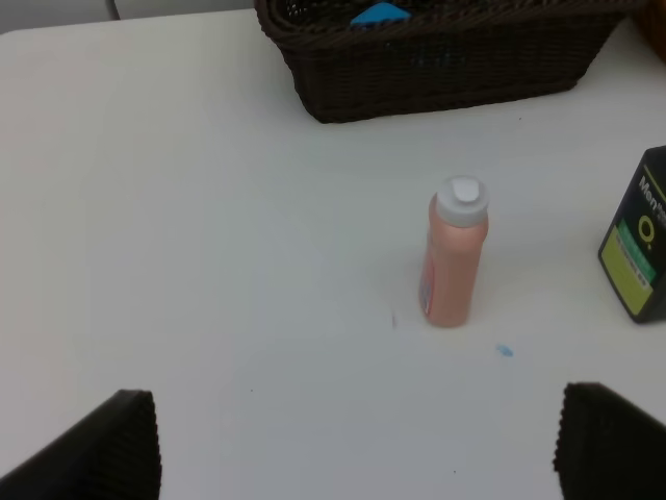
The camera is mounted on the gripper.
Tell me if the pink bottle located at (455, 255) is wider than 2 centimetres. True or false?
true
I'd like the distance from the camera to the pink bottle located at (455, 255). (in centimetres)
Looks like 35.8 centimetres.
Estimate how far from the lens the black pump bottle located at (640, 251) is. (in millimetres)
389 millimetres.
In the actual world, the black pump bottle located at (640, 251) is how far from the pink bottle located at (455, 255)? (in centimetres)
That's roughly 12.2 centimetres.
